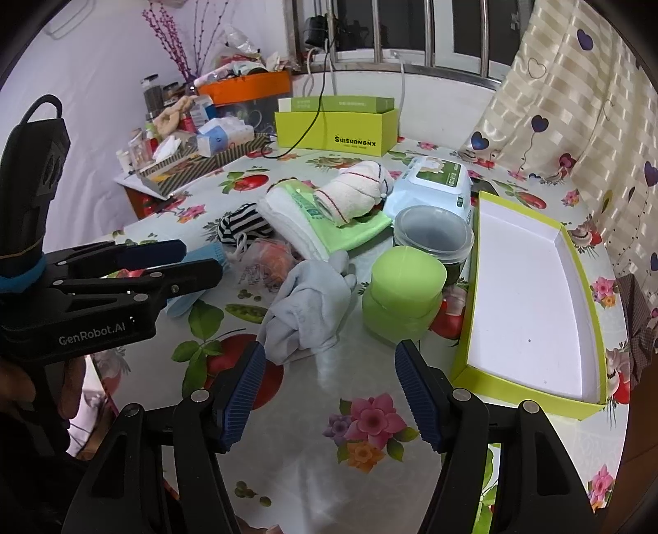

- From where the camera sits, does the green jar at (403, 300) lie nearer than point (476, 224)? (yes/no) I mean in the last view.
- yes
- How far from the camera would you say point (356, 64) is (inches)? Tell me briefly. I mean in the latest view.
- The picture puts point (356, 64) at a depth of 20.0 inches.
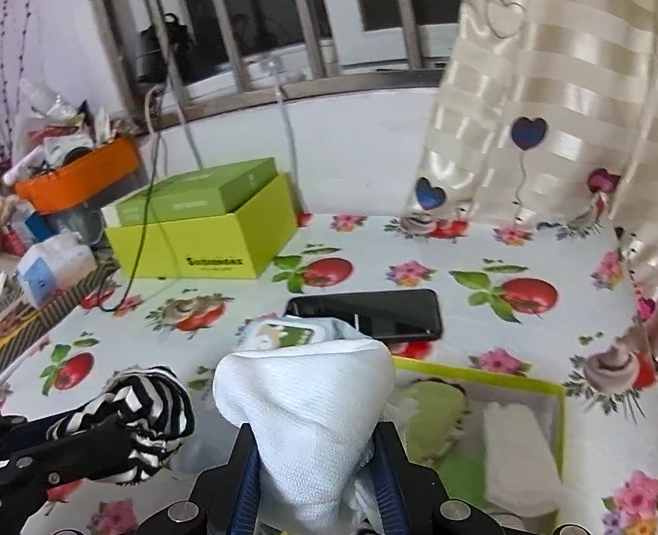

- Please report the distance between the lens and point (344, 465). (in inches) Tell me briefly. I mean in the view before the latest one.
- From the lens, point (344, 465) is about 5.0 inches away.
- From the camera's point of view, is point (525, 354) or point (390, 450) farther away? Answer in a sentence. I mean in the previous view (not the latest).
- Of point (390, 450) and point (525, 354), the one sitting further away is point (525, 354).
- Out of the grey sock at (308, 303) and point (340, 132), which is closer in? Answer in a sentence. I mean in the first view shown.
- From the camera's viewpoint, the closer of the grey sock at (308, 303) and point (340, 132) is the grey sock at (308, 303).
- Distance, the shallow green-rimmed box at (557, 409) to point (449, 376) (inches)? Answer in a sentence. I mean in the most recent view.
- Measured in 3D, the distance from the shallow green-rimmed box at (557, 409) to point (449, 376) is 3.5 inches.
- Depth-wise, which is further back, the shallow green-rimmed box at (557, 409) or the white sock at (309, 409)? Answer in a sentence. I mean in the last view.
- Depth comparison of the shallow green-rimmed box at (557, 409) and the white sock at (309, 409): the farther is the shallow green-rimmed box.
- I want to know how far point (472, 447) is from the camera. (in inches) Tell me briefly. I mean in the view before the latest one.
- The camera's distance to point (472, 447) comes out to 1.9 inches.
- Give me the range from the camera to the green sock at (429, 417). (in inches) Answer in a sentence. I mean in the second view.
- From where the picture was taken, the green sock at (429, 417) is about 9.4 inches away.
